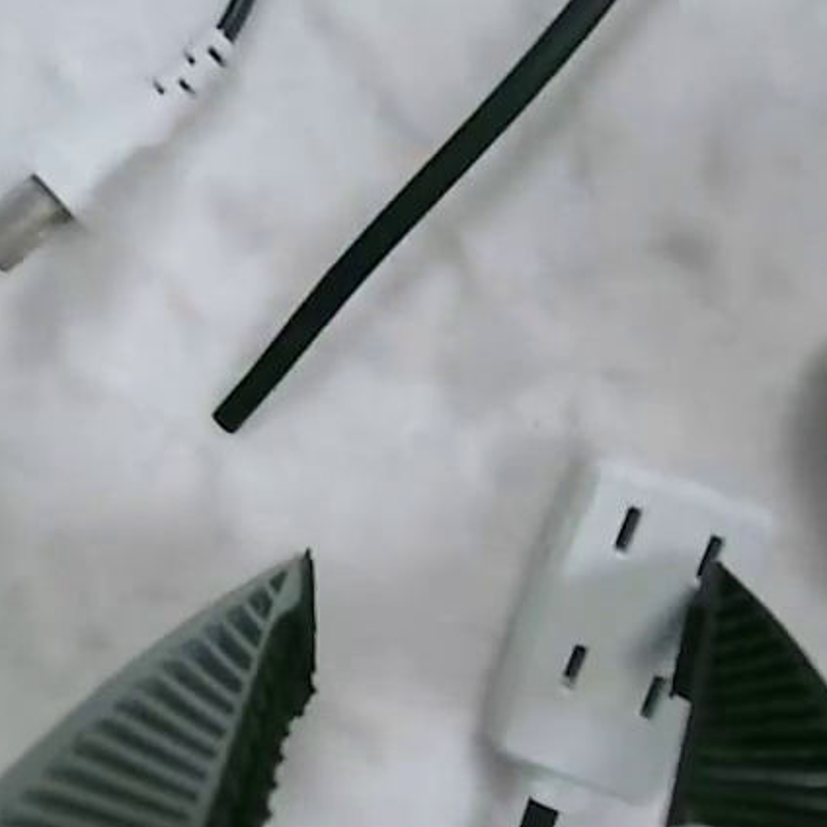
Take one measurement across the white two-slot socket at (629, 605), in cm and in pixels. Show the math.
Actual size: about 5.1 cm
Endpoints: (558, 785), (680, 480)
Apparent size = sqrt((680 - 558)^2 + (785 - 480)^2) = 328 px
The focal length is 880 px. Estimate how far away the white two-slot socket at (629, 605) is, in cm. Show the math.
Depth = focal length * actual size / apparent size = 880 * 5.1 / 328 = 13.7 cm
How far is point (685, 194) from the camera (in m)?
0.128
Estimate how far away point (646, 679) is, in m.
0.134
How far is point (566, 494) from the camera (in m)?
0.138
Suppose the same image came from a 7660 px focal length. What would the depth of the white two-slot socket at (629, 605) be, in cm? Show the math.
Depth = focal length * actual size / apparent size = 7660 * 5.1 / 328 = 119.1 cm
